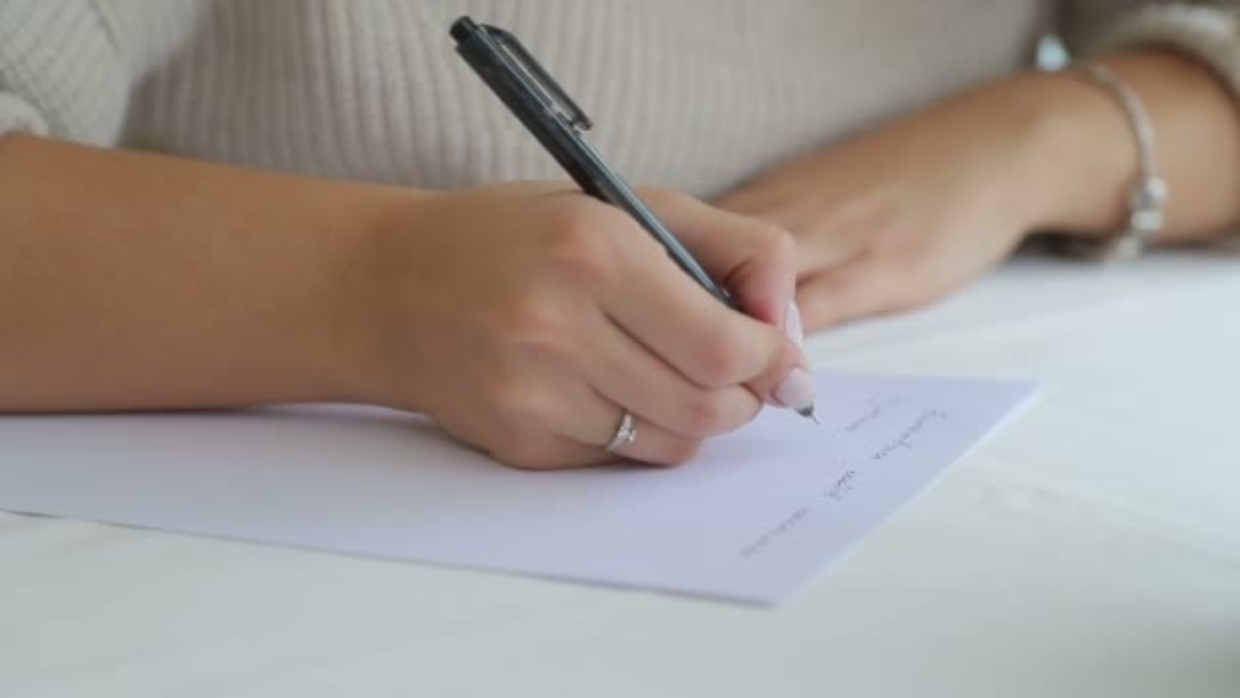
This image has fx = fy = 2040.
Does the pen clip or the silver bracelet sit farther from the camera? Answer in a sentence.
I think the silver bracelet.
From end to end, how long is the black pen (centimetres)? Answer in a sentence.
It's about 12.2 cm long.
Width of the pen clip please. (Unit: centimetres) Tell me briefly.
About 0.4 cm, judging by the image.
